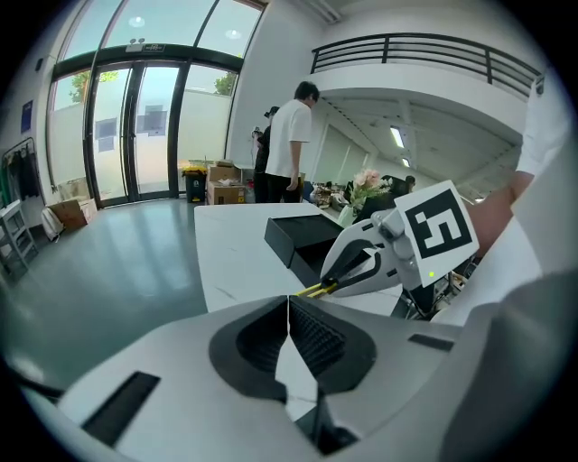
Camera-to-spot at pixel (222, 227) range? About 0.45 m.
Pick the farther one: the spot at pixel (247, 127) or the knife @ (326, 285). The spot at pixel (247, 127).
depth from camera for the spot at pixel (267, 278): About 0.32 m.
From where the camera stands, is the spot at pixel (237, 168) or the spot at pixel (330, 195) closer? The spot at pixel (237, 168).
